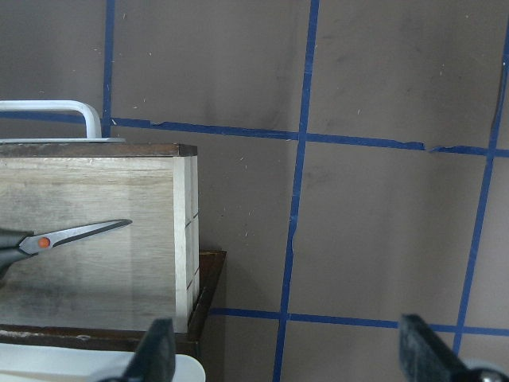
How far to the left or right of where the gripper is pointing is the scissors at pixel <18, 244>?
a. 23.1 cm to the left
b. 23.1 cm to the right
a.
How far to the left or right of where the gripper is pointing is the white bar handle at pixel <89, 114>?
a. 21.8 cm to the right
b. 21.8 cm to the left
b.
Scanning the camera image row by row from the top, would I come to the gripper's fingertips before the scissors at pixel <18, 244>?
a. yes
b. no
b.
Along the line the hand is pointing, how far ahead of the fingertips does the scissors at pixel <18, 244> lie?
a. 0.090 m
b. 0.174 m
b.
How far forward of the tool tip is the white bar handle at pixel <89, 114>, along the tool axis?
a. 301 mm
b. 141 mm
a.
